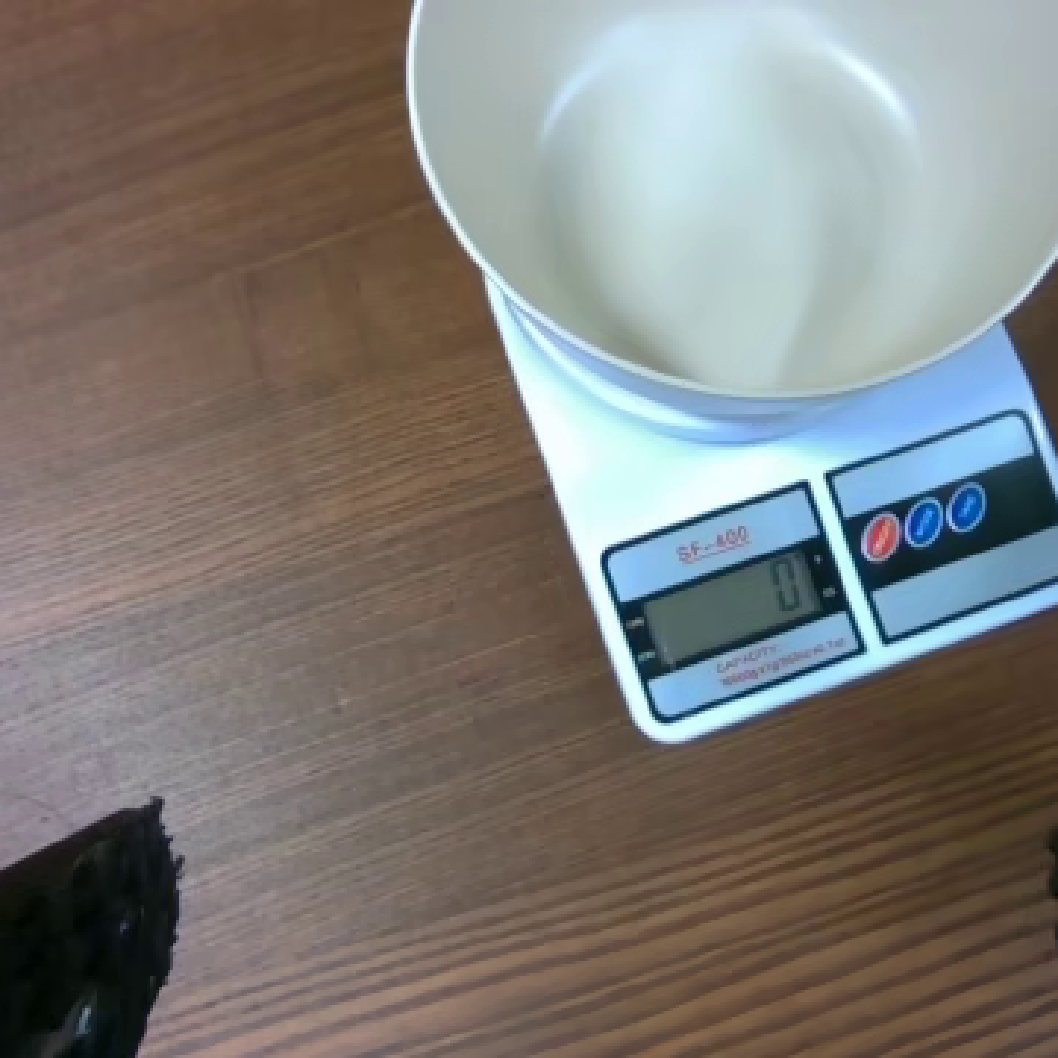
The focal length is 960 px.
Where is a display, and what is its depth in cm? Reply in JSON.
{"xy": [750, 601], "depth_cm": 28.9}
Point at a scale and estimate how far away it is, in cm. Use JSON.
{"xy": [809, 553], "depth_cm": 29.1}
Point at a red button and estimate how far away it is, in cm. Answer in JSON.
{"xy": [883, 533], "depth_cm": 29.3}
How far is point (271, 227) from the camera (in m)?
0.326
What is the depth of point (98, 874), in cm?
8.3
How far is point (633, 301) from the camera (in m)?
0.284
